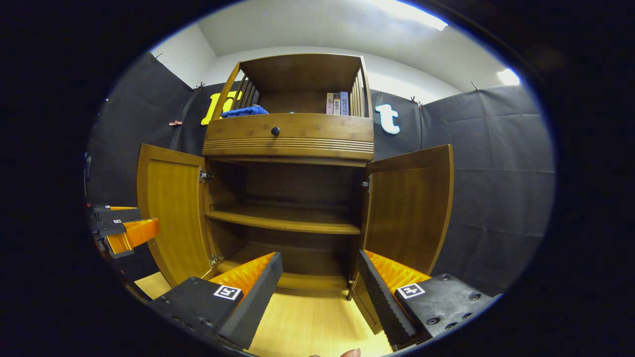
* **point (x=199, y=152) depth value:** 0.811m
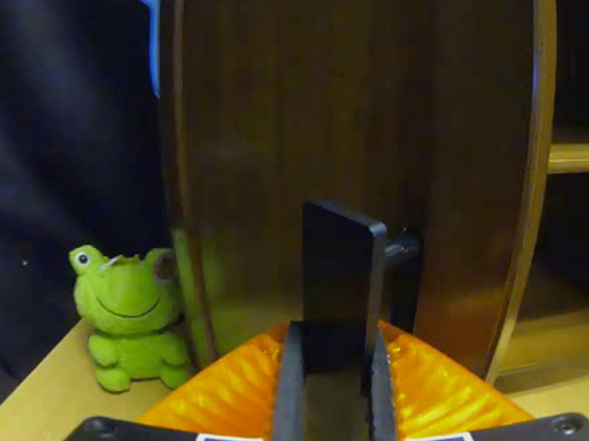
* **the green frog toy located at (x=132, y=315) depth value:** 0.499m
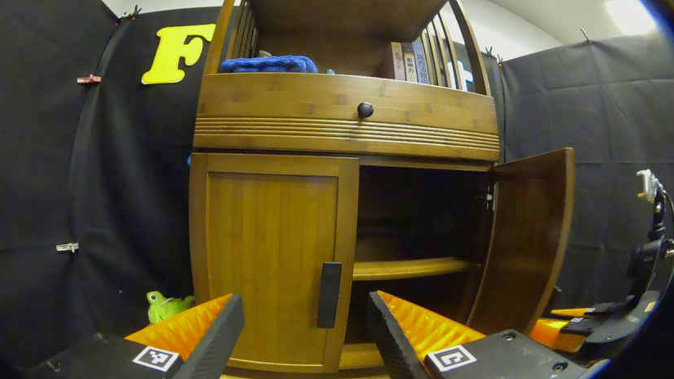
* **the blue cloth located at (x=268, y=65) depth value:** 0.441m
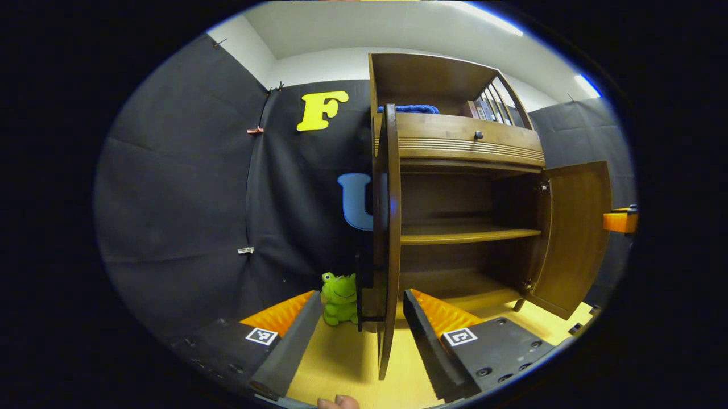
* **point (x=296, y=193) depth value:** 0.876m
